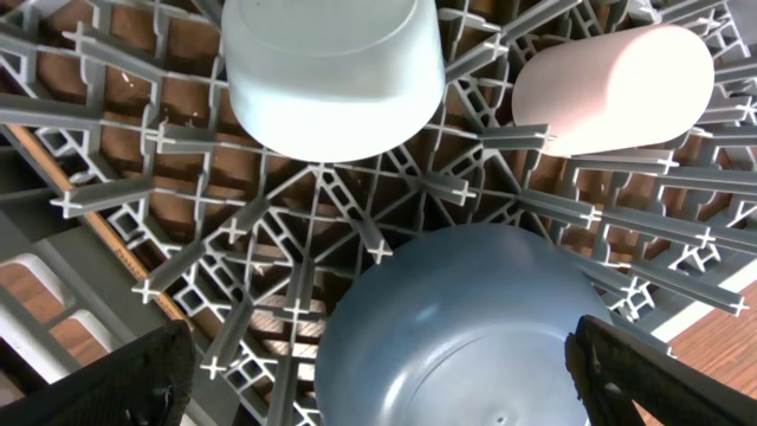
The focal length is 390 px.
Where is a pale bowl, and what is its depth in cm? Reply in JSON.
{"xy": [334, 71], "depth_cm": 16.0}
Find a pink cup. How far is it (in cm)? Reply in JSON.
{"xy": [615, 88], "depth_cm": 18.6}
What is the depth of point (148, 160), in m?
0.250
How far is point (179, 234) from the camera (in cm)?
27.3
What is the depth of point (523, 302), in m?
0.198
